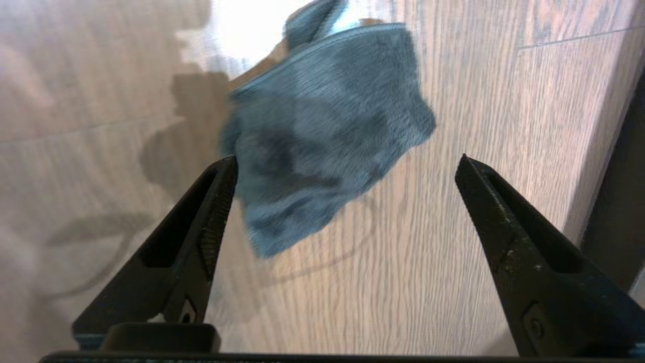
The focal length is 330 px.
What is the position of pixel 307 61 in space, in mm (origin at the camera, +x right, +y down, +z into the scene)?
(-8, -72, 200)

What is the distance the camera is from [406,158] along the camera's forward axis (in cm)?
26.4

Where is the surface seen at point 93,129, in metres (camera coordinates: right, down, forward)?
(-0.135, -0.029, 0.192)

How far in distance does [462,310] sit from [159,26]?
0.406m

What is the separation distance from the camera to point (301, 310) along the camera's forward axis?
0.304m

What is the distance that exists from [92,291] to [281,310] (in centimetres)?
15.0

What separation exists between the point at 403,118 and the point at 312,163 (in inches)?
3.00

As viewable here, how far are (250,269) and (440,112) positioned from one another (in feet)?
0.658

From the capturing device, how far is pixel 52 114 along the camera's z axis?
0.183 meters

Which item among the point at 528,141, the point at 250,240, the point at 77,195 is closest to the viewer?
the point at 77,195

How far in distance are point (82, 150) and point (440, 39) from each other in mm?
249

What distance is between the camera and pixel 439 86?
0.815 ft

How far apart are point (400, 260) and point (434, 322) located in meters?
0.122

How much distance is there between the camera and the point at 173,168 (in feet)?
0.702

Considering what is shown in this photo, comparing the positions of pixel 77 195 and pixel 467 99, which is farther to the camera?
pixel 467 99

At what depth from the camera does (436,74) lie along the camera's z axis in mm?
244

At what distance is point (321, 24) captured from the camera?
19.8 centimetres

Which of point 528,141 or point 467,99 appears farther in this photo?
point 528,141

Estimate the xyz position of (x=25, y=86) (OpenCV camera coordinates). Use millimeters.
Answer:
(-159, -50, 175)

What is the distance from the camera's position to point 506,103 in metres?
0.273

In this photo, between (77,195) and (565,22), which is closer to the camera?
(77,195)

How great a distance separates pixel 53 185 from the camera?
0.200 m

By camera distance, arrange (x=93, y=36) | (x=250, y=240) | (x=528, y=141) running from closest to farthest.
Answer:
(x=93, y=36)
(x=250, y=240)
(x=528, y=141)
